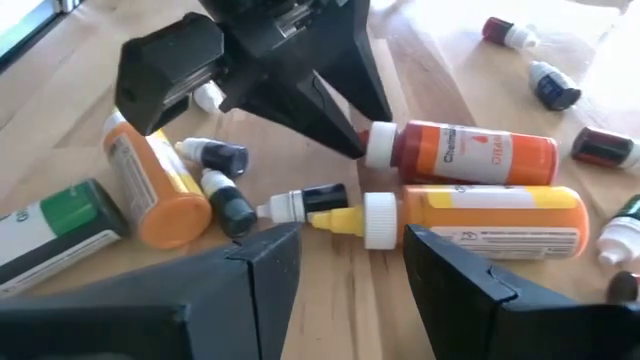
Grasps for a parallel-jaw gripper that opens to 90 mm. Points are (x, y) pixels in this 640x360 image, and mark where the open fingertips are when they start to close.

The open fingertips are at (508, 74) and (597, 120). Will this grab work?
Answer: No

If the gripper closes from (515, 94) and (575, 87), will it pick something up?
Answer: Yes

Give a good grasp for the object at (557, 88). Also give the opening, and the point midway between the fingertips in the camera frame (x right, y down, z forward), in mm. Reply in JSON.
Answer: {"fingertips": [[521, 114], [574, 78]], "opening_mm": 70, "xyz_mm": [165, -63, 238]}

